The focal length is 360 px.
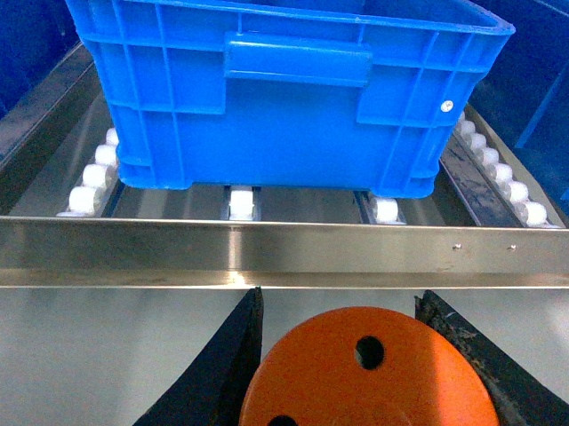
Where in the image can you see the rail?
(284,253)

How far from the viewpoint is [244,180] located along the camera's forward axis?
330 millimetres

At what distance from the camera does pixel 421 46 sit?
0.252m

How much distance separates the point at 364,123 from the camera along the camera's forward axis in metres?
0.287

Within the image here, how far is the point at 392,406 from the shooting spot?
6.2 cm

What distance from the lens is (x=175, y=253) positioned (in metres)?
0.322

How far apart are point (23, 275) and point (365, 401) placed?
365 millimetres

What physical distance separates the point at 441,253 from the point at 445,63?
0.176 meters

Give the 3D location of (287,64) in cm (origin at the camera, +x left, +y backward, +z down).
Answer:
(0.1, -22.9, -10.2)

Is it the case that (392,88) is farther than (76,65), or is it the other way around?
(76,65)

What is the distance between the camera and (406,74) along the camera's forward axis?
263 mm

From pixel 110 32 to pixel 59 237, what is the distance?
17.4 cm

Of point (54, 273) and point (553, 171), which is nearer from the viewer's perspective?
point (54, 273)

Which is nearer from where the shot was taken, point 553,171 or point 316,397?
point 316,397

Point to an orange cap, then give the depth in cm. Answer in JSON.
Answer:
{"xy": [400, 390], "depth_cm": 6.3}

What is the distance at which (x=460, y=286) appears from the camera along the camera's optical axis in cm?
36.9

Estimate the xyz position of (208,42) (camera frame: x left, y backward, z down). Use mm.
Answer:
(53, -235, -119)

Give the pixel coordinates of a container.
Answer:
[284,89]

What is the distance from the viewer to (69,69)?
47.3 cm

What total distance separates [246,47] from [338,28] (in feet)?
0.206
